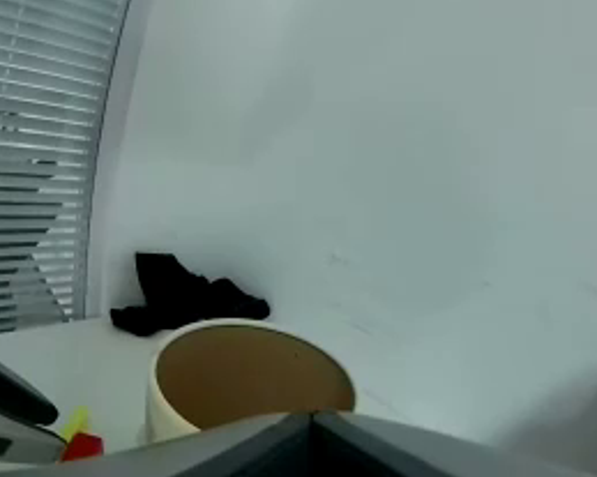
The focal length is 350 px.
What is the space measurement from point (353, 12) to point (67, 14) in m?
0.478

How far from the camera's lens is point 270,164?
0.689 m

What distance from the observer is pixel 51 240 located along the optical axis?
524 mm

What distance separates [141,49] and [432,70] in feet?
1.543

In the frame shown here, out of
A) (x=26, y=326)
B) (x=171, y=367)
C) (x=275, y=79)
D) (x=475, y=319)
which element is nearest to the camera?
(x=171, y=367)

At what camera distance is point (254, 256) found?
0.727m

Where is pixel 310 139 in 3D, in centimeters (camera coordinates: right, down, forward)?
(2.1, -18.4, 62.8)

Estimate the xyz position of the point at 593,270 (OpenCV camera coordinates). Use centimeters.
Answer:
(37.8, 4.2, 36.1)

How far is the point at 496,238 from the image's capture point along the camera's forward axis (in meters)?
0.439

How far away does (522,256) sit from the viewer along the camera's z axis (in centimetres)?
41.9

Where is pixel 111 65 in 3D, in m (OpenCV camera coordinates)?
(-0.308, -0.282, 0.500)

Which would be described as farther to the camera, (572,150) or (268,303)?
(268,303)

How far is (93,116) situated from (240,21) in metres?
0.335

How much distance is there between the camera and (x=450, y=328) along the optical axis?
0.484 metres

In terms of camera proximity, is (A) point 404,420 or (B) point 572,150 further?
(A) point 404,420

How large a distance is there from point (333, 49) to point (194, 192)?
1.250 ft

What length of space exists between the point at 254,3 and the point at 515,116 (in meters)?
0.538

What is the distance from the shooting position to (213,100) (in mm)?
639

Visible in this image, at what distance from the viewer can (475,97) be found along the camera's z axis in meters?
0.445

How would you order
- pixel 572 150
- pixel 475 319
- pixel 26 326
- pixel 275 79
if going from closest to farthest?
pixel 572 150, pixel 475 319, pixel 26 326, pixel 275 79

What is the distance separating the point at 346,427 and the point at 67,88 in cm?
60.8

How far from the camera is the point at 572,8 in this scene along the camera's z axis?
1.133 ft

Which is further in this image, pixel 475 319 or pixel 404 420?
pixel 404 420
